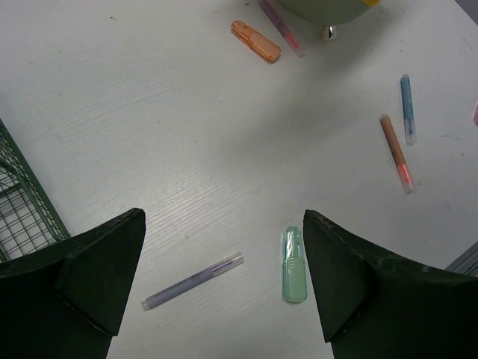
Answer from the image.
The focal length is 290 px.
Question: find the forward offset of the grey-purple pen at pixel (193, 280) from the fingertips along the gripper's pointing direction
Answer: 3.8 centimetres

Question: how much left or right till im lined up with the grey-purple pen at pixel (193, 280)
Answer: 3.9 centimetres to the left

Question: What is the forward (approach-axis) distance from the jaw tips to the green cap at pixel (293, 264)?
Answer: 6.0 centimetres

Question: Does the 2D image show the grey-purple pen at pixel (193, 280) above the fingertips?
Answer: no

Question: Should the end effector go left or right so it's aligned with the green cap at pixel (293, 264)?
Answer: right

